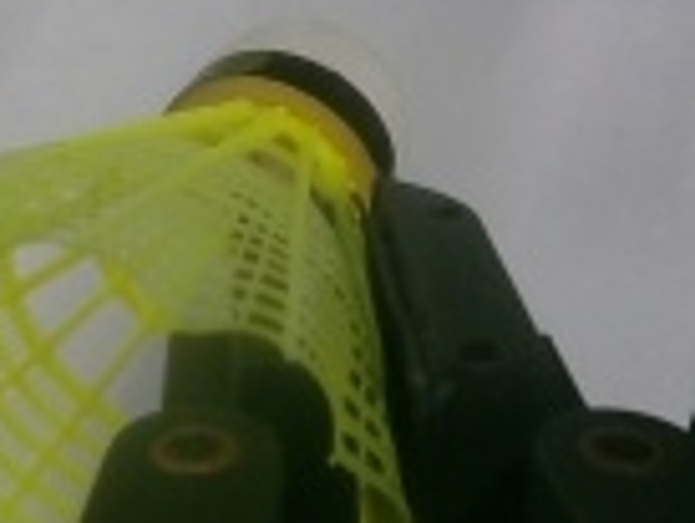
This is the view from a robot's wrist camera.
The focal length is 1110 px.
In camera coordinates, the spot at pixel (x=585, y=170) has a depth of 25.5 centimetres.
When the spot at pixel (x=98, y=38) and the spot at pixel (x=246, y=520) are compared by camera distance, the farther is the spot at pixel (x=98, y=38).
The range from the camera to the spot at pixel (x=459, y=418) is 7.8 centimetres.
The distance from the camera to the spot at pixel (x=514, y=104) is 25.1 centimetres.
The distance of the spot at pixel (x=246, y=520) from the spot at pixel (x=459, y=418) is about 1.9 centimetres.
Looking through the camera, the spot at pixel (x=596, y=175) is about 25.6 centimetres away.
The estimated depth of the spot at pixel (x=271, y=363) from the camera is 8.7 centimetres.
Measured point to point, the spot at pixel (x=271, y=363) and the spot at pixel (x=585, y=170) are 18.0 centimetres apart.
